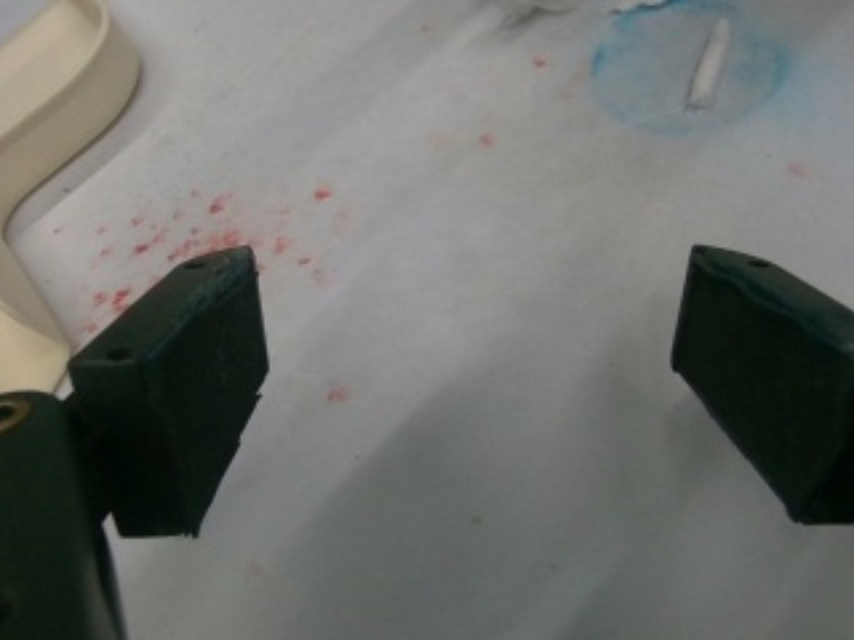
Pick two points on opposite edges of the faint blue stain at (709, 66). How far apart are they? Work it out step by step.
Real span ≈ 4.5 cm
Edges: (593, 66), (788, 66)
Apparent span = 788 − 593 = 195 px
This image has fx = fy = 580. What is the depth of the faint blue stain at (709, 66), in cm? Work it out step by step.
Distance = focal length × real span ÷ apparent span = 580 × 4.5 ÷ 195 = 13.4 cm
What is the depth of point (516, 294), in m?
0.13
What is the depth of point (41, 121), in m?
0.17
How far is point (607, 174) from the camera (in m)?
0.14
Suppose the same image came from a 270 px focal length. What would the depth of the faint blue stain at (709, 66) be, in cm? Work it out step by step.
Distance = focal length × real span ÷ apparent span = 270 × 4.5 ÷ 195 = 6.2 cm
